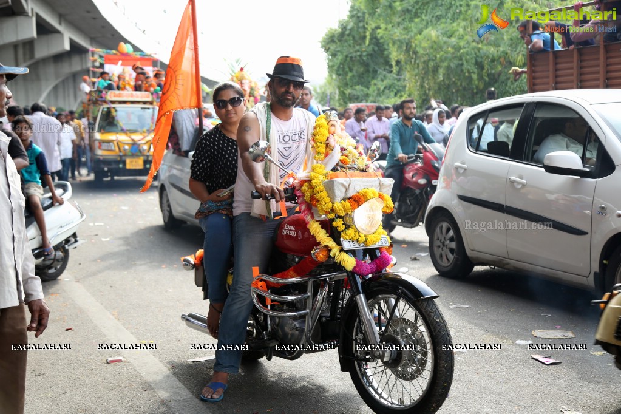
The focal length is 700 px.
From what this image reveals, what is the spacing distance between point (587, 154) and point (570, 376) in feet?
6.56

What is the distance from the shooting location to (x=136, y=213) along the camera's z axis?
1339cm

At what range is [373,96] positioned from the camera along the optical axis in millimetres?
34625

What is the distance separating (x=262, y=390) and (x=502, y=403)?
151cm

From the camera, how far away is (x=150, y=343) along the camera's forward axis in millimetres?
5520

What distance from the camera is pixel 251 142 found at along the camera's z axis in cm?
430

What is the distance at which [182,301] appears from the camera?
6863mm

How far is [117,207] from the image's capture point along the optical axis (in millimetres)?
14445

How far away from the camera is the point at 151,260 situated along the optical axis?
9023mm

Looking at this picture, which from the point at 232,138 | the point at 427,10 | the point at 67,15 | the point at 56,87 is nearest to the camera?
the point at 232,138

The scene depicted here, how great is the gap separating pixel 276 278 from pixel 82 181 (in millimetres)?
18198

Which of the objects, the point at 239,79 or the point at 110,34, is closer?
the point at 239,79

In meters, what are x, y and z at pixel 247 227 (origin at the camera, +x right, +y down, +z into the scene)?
(-0.39, 0.13, 4.39)

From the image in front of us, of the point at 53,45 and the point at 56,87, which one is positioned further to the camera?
the point at 56,87

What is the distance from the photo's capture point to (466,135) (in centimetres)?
724

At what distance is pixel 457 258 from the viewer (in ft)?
23.7

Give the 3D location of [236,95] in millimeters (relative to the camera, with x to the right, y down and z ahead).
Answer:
(-573, -867, 5422)

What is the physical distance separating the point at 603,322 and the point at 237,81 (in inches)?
301

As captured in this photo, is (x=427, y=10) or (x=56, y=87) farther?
(x=56, y=87)

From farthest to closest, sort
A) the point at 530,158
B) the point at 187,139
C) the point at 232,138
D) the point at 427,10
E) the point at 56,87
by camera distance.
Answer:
the point at 56,87 → the point at 427,10 → the point at 187,139 → the point at 530,158 → the point at 232,138

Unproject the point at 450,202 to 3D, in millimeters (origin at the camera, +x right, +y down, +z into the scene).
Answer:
(1440, -47, 7223)

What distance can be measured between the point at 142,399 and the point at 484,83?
19.6 meters

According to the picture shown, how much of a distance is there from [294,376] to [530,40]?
25.6 feet
